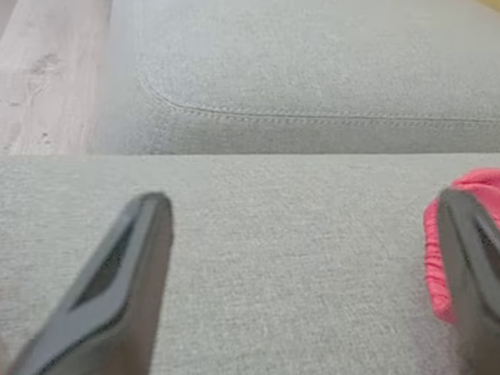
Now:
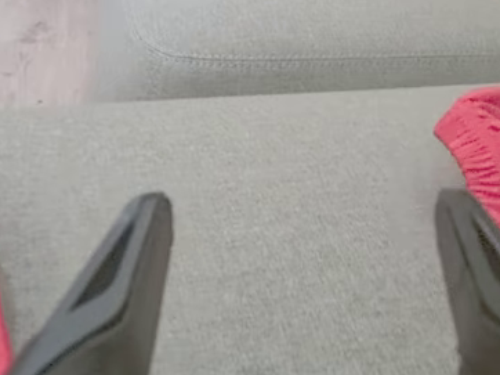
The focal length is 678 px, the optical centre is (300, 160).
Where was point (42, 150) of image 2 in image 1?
[47, 208]
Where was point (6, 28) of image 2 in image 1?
[16, 58]
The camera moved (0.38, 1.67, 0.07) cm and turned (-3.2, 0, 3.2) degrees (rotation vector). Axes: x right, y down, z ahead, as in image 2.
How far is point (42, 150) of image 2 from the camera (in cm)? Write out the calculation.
Match in image 1: (47, 208)
Lens distortion: small
With the camera's turn undone = (47, 208) rotated by (3.2, 0, -3.2) degrees = (50, 184)
Shift in y = 184 − 150 = 34 px
Pixels from centre = 184 − 160 = 24 px
Depth = (focal length × move down − pixels from centre × move ahead) / shift = (678 × 1.67 − 24 × 0.07) / 34 = (1132.26 − 1.68) / 34 = 1130.58 / 34 = 33.3 cm
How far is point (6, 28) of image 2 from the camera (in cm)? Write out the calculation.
Match in image 1: (16, 58)
Lens distortion: small
With the camera's turn undone = (16, 58) rotated by (3.2, 0, -3.2) degrees = (7, 35)
Shift in y = 35 − 28 = 7 px, too small to triangulate
Depth ≈ 147.8 cm
